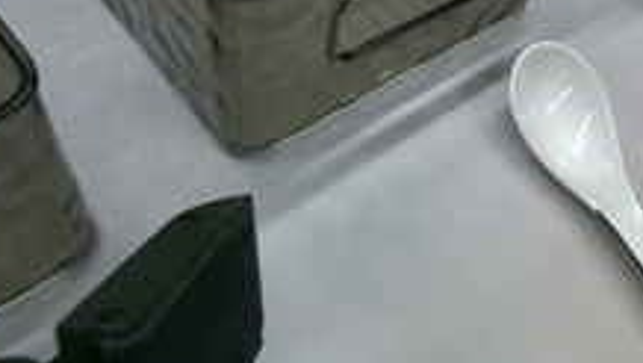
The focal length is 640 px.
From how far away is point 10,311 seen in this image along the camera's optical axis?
0.196 metres

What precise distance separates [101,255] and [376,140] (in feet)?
0.317

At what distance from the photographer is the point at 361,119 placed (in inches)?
9.39

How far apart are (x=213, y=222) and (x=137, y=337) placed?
0.084 ft

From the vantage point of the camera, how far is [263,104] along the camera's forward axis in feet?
0.666

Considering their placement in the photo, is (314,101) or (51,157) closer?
(51,157)

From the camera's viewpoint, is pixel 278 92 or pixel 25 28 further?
pixel 25 28

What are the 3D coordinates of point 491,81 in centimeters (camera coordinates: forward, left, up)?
(25.3, -6.9, 4.1)

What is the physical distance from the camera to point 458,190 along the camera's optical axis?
228 mm

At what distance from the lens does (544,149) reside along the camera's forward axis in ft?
0.768

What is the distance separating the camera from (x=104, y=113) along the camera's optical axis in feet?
0.758

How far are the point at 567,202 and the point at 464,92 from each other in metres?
0.059

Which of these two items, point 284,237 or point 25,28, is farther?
point 25,28

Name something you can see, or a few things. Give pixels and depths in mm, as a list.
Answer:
- spoon [600, 169]: 232 mm

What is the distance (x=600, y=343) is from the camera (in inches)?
7.96

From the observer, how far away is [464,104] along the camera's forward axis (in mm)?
247

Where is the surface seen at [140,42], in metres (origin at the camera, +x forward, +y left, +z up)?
(0.245, 0.063, 0.050)

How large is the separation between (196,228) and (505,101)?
0.186 m
